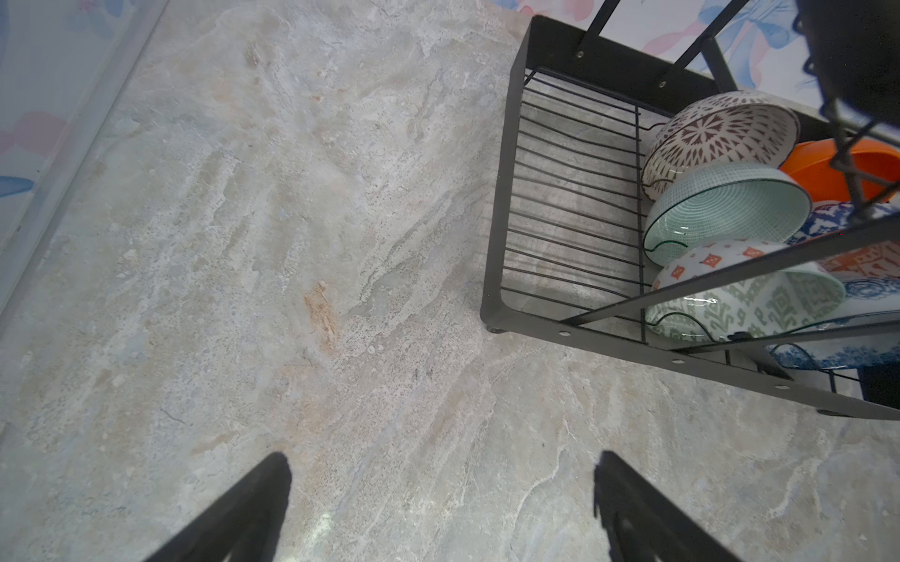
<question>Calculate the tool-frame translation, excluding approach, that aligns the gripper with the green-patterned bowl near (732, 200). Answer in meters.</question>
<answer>right: 0.270 meters, then up: 0.025 meters</answer>
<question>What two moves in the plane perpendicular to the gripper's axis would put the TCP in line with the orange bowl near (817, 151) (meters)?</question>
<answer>right: 0.349 meters, then up: 0.063 meters</answer>
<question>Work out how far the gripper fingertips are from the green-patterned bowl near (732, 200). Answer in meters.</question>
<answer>0.354 meters</answer>
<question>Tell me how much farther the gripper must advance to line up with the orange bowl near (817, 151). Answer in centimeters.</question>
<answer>24.8 centimeters</answer>
